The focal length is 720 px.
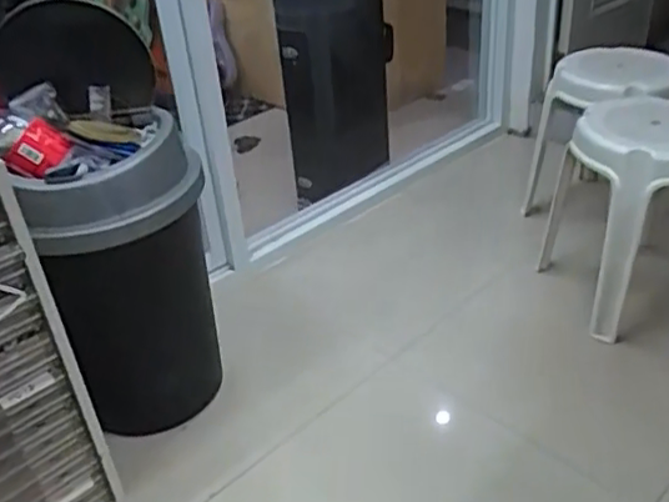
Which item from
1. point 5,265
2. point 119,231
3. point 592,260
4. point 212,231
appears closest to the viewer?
point 5,265

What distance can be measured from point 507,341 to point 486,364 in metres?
0.08

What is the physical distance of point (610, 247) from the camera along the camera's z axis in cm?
148.9

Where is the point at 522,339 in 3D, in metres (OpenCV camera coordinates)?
(0.458, 0.214, 1.728)

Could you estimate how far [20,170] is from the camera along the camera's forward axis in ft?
4.00

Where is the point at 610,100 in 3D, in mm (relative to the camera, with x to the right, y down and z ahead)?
(614, -334, 1566)

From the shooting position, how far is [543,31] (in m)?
2.13

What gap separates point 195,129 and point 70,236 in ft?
2.57

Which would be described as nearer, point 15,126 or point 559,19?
point 15,126

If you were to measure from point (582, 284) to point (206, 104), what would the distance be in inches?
39.56

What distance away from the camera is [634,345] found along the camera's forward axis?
5.152ft

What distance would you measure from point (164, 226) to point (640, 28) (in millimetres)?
2083

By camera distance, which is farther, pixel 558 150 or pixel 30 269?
pixel 558 150

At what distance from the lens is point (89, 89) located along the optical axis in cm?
138.9

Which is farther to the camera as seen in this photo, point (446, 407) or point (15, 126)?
point (446, 407)

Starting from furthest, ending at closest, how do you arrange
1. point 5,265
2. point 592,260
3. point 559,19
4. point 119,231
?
point 559,19, point 592,260, point 119,231, point 5,265

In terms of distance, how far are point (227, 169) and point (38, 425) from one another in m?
0.88

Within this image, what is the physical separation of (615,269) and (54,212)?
1.11 m

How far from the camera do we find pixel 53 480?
119.5 centimetres

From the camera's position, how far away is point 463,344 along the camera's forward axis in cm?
174.4

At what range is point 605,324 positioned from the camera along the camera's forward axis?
157.2 centimetres

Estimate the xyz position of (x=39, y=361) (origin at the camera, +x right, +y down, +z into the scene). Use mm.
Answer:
(-445, 167, 1107)

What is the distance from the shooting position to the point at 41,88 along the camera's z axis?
53.86 inches
